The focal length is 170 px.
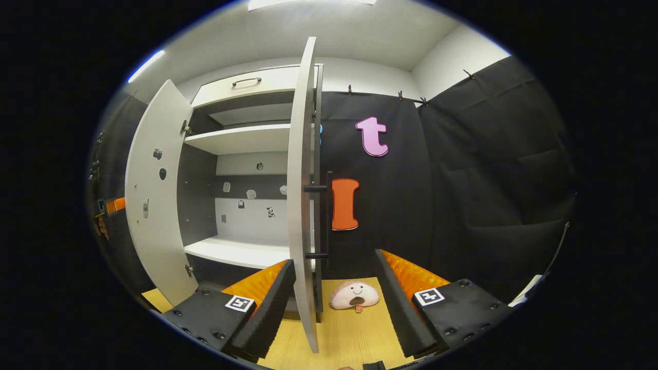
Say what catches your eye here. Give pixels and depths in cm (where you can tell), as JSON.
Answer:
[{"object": "plain white ceiling", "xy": [318, 31]}, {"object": "plush toy", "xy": [354, 295], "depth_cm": 46.4}]

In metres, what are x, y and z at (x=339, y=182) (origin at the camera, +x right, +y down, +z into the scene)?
(0.043, -0.033, 0.730)

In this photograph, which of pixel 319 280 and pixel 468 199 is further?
pixel 468 199

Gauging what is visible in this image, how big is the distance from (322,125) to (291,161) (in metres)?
0.681

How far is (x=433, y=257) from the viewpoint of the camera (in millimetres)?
718

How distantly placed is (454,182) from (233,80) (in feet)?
3.552

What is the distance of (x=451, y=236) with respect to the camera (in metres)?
0.655

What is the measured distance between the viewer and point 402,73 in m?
1.327

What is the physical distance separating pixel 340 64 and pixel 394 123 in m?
1.200

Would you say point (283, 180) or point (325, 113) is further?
point (325, 113)

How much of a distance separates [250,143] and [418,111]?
1.039 metres

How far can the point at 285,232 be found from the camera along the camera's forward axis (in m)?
0.567

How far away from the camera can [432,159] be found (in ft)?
2.678

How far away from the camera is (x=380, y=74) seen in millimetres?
1287

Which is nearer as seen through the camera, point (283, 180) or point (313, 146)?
point (313, 146)

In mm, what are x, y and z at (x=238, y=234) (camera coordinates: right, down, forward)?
(-355, 199, 550)

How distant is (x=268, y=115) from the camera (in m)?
0.518

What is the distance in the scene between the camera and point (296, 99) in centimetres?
15.4
